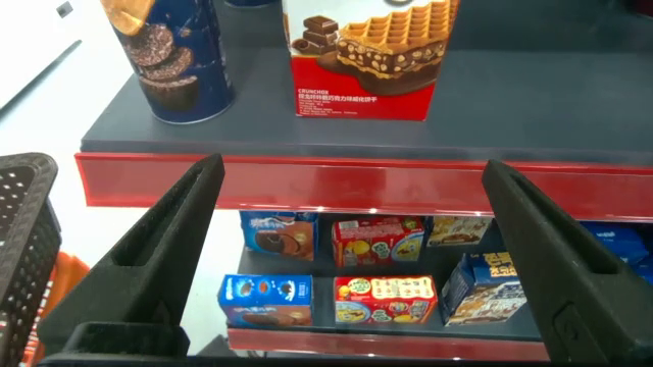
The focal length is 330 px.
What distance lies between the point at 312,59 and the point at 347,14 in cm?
3.6

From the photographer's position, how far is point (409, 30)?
0.655ft

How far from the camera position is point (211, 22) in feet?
0.719

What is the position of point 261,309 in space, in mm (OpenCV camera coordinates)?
(-95, 181, 494)

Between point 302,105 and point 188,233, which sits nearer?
point 188,233

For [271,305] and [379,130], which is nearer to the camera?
[379,130]

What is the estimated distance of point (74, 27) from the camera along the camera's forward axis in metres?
2.242

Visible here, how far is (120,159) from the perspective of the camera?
23.7 centimetres

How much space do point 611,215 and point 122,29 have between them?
13.65 inches

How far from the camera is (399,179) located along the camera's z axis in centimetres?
23.2

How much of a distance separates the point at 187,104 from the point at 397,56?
15.0 cm

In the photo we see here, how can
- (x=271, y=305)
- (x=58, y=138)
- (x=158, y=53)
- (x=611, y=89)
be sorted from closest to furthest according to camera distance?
(x=158, y=53), (x=611, y=89), (x=271, y=305), (x=58, y=138)

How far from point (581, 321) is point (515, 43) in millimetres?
319

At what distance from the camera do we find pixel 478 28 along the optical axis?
1.104 ft

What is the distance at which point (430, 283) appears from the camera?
19.69 inches

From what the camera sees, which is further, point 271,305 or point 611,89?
point 271,305

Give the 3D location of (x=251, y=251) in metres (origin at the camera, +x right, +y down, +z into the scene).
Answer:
(-0.141, 0.120, 0.631)

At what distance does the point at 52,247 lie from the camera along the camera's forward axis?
319mm

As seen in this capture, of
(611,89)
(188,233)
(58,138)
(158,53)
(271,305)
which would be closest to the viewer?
(188,233)

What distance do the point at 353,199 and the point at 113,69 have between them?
2359mm

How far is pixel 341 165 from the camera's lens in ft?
0.752

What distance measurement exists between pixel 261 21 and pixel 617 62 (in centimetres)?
33.9

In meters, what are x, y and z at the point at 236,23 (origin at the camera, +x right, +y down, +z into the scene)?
(-0.095, -0.173, 0.352)
